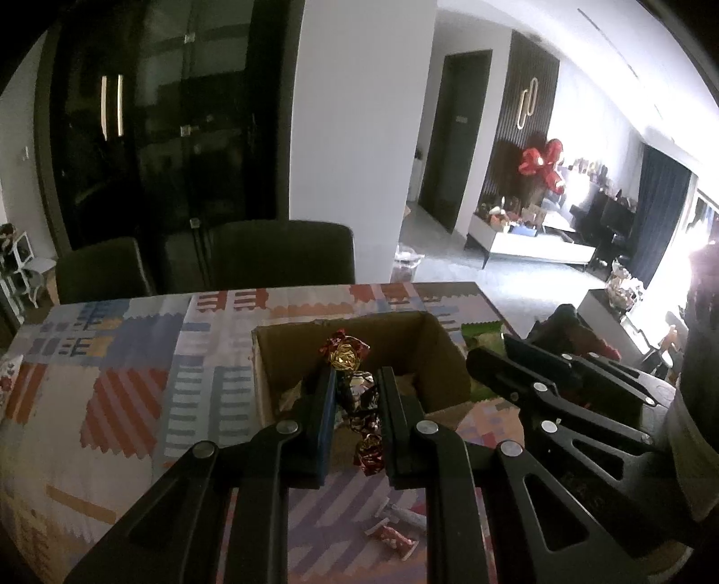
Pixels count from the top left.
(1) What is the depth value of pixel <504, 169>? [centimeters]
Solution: Approx. 209.1 cm.
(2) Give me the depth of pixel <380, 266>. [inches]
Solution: Approx. 63.7 in.
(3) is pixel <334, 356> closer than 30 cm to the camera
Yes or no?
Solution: Yes.
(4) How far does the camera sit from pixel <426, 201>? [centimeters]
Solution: Approx. 338.9 cm.
